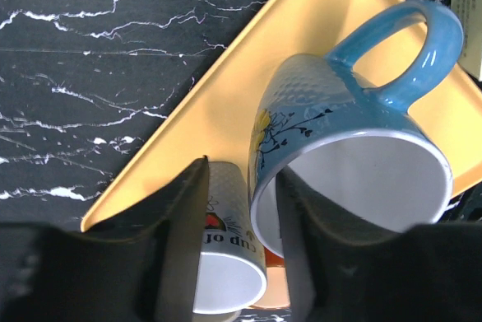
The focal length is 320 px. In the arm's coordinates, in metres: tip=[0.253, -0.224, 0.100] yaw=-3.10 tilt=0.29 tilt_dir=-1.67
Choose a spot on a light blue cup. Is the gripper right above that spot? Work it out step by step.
Light blue cup: pixel (345, 133)
Spot straight below the gripper: (238, 89)
Offset right in the image ≈ 0.036 m
Offset up in the image ≈ 0.036 m (as if seen from straight overhead; perspective puts the point's pixel below the landing spot)
Image right, in the arm's axes = (cos(yaw), sin(yaw)) = (cos(-3.10), sin(-3.10)) = (-0.999, -0.042)
Image up, in the arm's axes = (-sin(yaw), cos(yaw)) = (0.042, -0.999)
Move = offset right × image right + offset up × image up = 0.036 × (-0.999, -0.042) + 0.036 × (0.042, -0.999) = (-0.034, -0.037) m
Target = tip + move = (0.253, -0.224) + (-0.034, -0.037) = (0.219, -0.261) m
Length of the move = √((-0.034)² + (-0.037)²) = 0.050 m
Lined up (within 0.02 m)? 0.050 ≥ 0.02, so no
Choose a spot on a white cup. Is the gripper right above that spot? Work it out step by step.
White cup: pixel (231, 282)
Spot straight below the gripper: (238, 89)
Offset right in the image ≈ -0.006 m
Offset up in the image ≈ -0.095 m
Image right, in the arm's axes = (cos(yaw), sin(yaw)) = (cos(-3.10), sin(-3.10)) = (-0.999, -0.042)
Image up, in the arm's axes = (-sin(yaw), cos(yaw)) = (0.042, -0.999)
Move = offset right × image right + offset up × image up = -0.006 × (-0.999, -0.042) + (-0.095) × (0.042, -0.999) = (0.002, 0.095) m
Target = tip + move = (0.253, -0.224) + (0.002, 0.095) = (0.255, -0.129) m
Length of the move = √(0.002² + 0.095²) = 0.095 m
Lined up (within 0.02 m)? 0.095 ≥ 0.02, so no
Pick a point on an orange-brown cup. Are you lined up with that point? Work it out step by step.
Orange-brown cup: pixel (275, 299)
Spot straight below the gripper: (238, 89)
Offset right in the image ≈ 0.030 m
Offset up in the image ≈ -0.173 m
Image right, in the arm's axes = (cos(yaw), sin(yaw)) = (cos(-3.10), sin(-3.10)) = (-0.999, -0.042)
Image up, in the arm's axes = (-sin(yaw), cos(yaw)) = (0.042, -0.999)
Move = offset right × image right + offset up × image up = 0.030 × (-0.999, -0.042) + (-0.173) × (0.042, -0.999) = (-0.037, 0.172) m
Target = tip + move = (0.253, -0.224) + (-0.037, 0.172) = (0.216, -0.052) m
Length of the move = √((-0.037)² + 0.172²) = 0.176 m
Lined up (within 0.02 m)? 0.176 ≥ 0.02, so no
